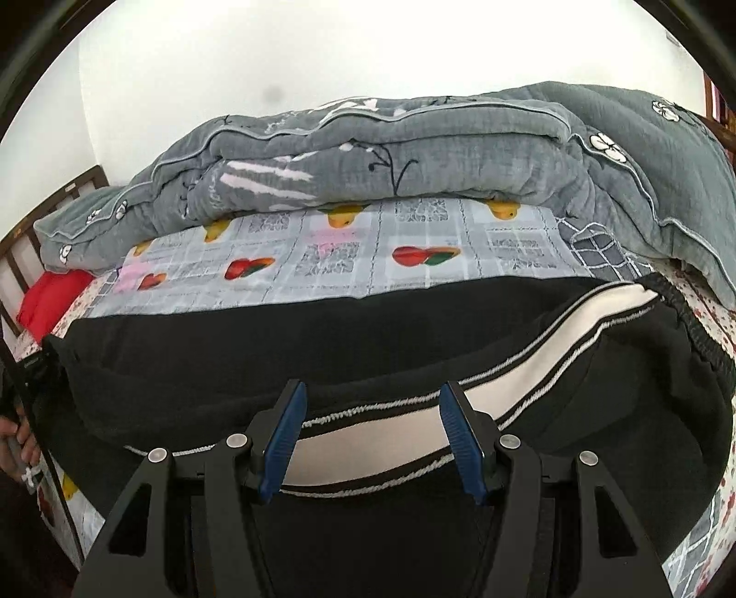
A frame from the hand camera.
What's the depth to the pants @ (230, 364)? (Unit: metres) 0.207 metres
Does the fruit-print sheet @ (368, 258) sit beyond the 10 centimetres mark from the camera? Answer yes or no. Yes
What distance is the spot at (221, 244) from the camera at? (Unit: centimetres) 42.5 centimetres
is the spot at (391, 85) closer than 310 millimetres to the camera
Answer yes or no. No
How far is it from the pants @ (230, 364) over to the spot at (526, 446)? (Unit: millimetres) 212 millimetres
